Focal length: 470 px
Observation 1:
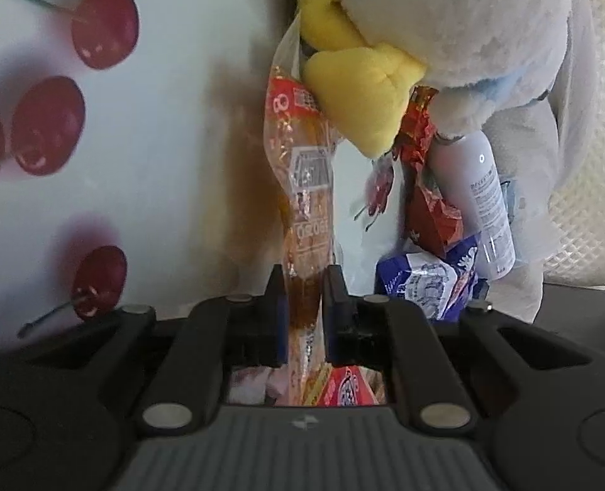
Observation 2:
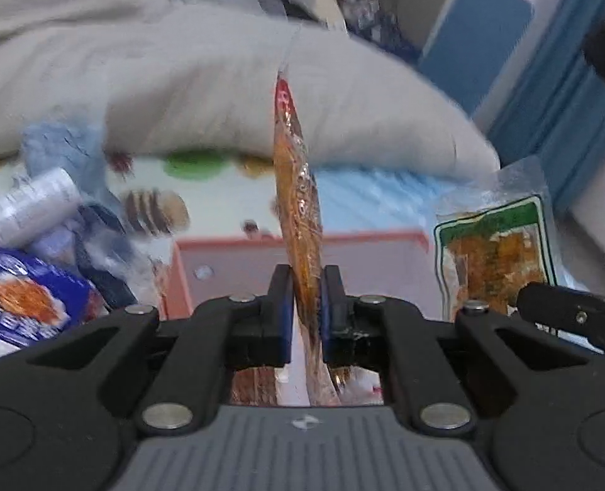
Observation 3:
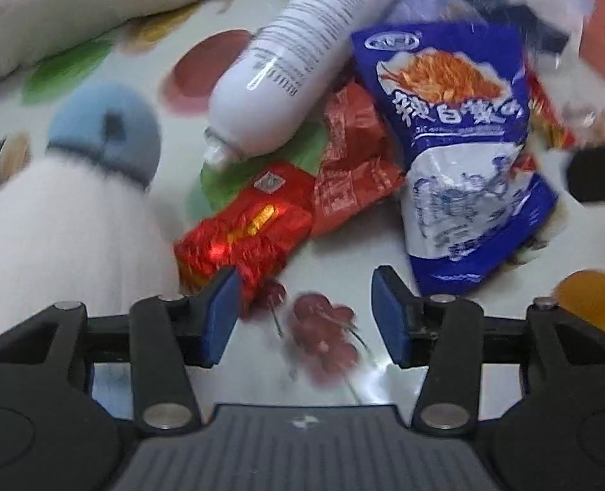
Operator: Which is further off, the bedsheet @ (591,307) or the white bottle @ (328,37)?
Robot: The white bottle
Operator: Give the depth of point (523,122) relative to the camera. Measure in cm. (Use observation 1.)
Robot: 57.8 cm
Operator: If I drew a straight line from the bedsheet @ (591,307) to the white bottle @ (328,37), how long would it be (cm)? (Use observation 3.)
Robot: 22.6 cm
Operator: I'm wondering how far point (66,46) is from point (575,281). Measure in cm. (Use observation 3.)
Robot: 48.9 cm
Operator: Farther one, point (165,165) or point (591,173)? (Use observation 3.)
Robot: Point (165,165)
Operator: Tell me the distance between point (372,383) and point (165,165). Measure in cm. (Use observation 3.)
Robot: 20.3 cm
